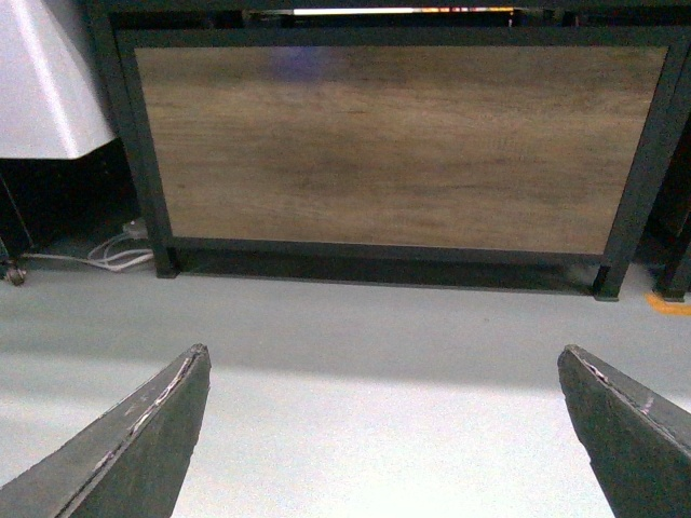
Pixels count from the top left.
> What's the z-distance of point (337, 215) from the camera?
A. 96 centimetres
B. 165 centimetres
A.
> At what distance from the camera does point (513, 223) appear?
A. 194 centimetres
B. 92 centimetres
B.
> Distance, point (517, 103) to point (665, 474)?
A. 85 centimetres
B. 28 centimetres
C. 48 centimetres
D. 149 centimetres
A.
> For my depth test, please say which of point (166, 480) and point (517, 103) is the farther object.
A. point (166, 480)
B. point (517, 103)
B.
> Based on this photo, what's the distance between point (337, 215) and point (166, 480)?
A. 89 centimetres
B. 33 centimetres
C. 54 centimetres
A.
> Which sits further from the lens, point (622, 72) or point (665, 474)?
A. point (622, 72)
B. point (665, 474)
A.
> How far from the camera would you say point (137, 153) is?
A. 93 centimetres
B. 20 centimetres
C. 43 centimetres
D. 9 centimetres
A.
